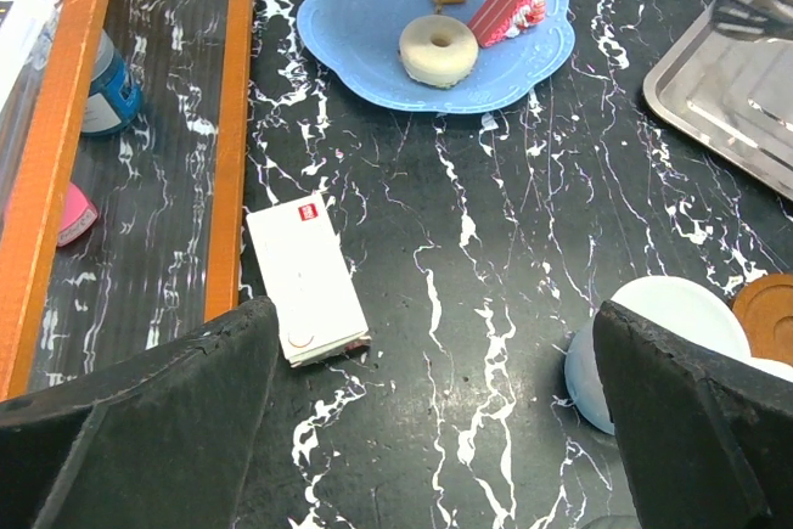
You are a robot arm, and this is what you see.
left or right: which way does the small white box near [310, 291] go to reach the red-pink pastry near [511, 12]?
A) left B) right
B

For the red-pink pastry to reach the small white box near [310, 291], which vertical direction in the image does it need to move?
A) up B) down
B

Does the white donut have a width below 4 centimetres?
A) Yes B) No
B

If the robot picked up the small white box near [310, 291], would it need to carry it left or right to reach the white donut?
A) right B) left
A

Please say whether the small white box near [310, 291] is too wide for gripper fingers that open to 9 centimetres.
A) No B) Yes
A

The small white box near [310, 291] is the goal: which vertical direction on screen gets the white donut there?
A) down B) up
A

